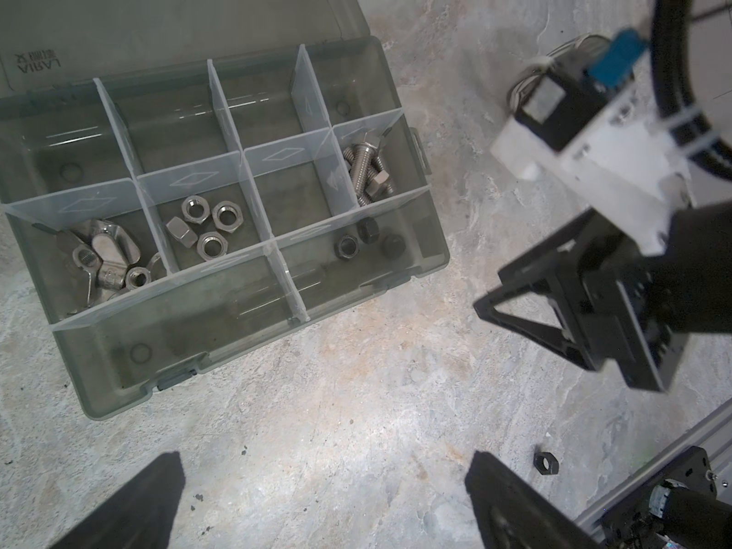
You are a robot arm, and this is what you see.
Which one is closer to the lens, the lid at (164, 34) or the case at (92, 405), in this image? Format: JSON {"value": "case"}
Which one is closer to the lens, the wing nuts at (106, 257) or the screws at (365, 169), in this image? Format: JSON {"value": "wing nuts"}
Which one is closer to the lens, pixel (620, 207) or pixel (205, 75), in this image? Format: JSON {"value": "pixel (620, 207)"}
